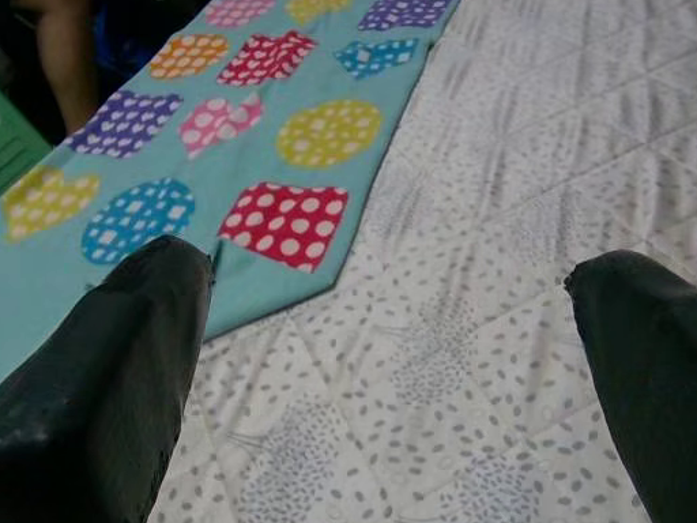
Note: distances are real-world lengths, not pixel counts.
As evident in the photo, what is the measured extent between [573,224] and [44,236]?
22.98 inches

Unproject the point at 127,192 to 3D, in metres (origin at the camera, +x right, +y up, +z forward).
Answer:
(-0.270, 0.084, 0.678)

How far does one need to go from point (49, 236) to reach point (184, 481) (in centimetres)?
37.7

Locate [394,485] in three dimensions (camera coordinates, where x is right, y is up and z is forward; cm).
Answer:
(3.1, -15.5, 39.0)

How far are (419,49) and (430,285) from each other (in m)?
0.41

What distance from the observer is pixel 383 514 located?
38.0cm

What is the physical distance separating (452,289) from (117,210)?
1.348 ft

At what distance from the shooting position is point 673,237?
0.47 meters

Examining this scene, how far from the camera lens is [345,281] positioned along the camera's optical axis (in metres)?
0.52

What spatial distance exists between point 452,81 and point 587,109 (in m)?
0.17

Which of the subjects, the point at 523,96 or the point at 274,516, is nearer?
the point at 274,516

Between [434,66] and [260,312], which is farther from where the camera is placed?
[434,66]

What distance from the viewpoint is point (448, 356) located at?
17.62 inches

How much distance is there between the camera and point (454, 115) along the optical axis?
0.65 metres

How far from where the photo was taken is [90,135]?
2.556ft

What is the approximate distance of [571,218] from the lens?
1.677 ft

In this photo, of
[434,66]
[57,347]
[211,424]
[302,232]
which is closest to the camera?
[57,347]

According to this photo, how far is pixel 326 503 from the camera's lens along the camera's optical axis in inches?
15.45

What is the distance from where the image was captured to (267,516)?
0.39 m

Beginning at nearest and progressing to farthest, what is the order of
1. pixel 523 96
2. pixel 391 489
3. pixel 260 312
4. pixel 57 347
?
pixel 57 347, pixel 391 489, pixel 260 312, pixel 523 96

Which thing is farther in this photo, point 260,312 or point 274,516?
point 260,312

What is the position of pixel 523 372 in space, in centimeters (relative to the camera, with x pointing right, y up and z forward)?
(13.2, -8.4, 42.3)

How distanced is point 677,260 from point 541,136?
201 millimetres
